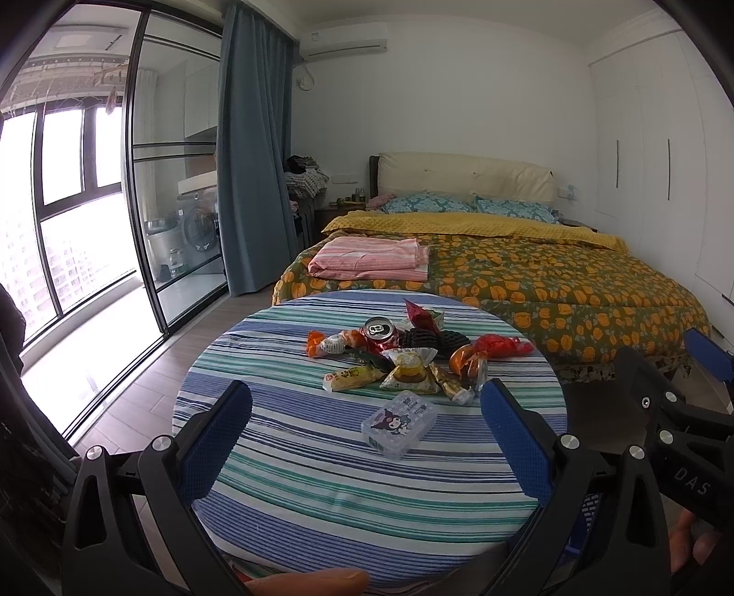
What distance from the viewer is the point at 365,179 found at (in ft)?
8.420

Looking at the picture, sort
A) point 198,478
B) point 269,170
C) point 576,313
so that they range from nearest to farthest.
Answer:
point 198,478 < point 576,313 < point 269,170

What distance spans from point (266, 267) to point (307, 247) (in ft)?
1.959

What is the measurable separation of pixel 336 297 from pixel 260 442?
1.519 feet

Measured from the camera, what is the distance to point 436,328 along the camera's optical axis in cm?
50.0

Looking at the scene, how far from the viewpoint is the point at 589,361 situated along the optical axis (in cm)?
61.0

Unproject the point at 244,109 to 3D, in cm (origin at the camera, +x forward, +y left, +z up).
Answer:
(149.6, 86.2, 139.9)

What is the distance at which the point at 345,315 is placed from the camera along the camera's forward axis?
2.119 feet

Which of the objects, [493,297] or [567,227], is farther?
[567,227]

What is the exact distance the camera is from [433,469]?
28.8 centimetres

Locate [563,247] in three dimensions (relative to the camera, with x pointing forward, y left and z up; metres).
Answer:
(1.172, -1.021, 0.308)

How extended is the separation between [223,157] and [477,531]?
2100 millimetres

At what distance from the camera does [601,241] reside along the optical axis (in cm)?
118.3

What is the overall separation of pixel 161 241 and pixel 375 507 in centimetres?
321.2

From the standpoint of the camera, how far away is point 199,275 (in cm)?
210.3

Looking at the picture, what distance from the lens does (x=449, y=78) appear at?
1920 millimetres

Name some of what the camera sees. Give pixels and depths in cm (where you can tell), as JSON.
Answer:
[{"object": "red can", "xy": [380, 331], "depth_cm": 49.0}, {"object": "round table", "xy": [285, 495], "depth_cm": 25.7}, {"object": "red crumpled bag", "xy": [501, 345], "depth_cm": 46.3}, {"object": "yellow snack packet", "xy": [352, 377], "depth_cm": 42.2}, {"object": "clear plastic box", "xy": [398, 423]}, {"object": "jelly cup wrapper", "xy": [409, 372], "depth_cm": 40.3}]

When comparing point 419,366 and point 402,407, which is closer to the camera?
point 402,407
